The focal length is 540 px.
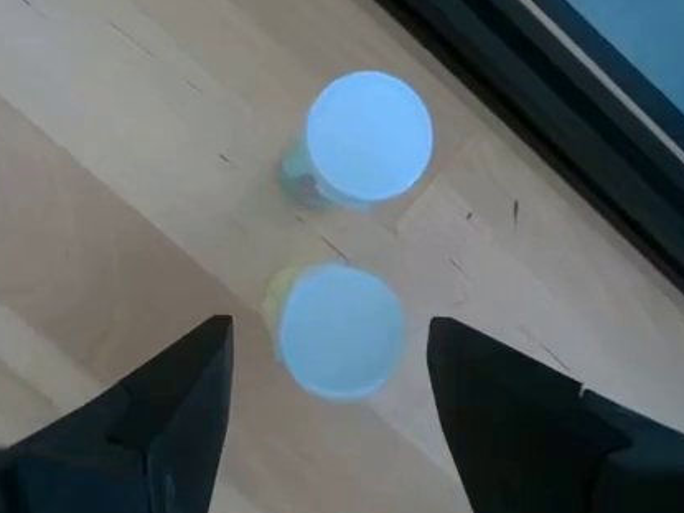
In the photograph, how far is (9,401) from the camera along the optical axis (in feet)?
0.48

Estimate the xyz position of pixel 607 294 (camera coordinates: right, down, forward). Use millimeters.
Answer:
(90, 13, 193)

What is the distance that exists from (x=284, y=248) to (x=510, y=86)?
3.38 inches

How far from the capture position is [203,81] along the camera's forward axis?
15.7cm

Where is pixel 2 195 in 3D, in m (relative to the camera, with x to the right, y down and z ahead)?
(-0.100, -0.018, 0.145)

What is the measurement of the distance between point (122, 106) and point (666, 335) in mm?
198

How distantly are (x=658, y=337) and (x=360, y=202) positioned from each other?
143 mm

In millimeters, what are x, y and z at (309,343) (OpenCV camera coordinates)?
(-7, 17, 103)

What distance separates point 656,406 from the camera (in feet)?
0.65

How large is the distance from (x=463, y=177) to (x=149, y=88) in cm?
10.3

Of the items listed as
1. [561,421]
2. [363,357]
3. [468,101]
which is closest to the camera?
[561,421]

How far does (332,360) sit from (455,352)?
0.02 meters

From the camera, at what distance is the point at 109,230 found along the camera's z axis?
0.15 meters

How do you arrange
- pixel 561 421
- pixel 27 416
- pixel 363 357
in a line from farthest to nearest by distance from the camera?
pixel 27 416
pixel 363 357
pixel 561 421

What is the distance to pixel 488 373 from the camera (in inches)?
3.26

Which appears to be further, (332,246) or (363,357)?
(332,246)

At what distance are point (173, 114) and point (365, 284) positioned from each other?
3.50 inches

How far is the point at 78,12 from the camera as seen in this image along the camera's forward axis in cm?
14.8

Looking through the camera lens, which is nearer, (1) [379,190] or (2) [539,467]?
(2) [539,467]

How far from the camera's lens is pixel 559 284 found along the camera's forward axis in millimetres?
188

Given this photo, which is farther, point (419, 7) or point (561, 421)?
point (419, 7)

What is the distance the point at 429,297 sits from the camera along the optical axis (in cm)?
17.7

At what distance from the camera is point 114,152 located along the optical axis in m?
0.15
